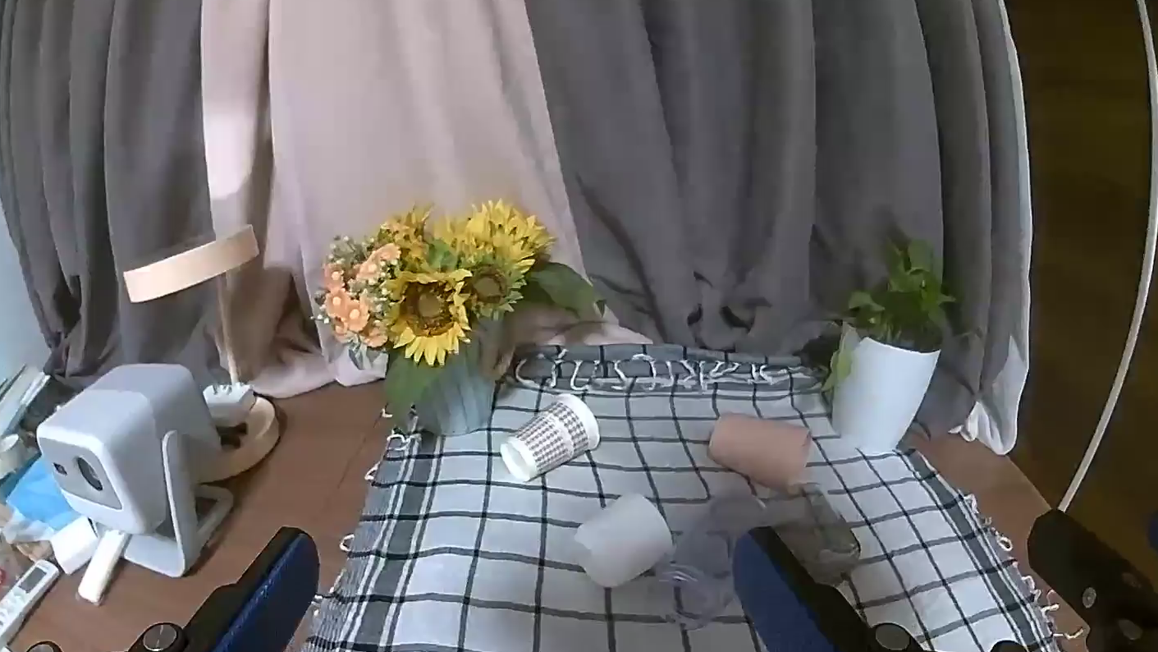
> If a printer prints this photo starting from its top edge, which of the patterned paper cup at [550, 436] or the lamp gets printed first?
the lamp
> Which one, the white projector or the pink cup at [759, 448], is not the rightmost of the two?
the white projector
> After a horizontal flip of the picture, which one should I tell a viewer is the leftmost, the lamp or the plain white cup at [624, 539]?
the plain white cup
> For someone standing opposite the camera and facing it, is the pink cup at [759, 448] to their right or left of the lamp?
left
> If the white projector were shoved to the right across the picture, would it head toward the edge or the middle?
the middle
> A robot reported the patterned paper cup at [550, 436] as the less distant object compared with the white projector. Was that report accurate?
no
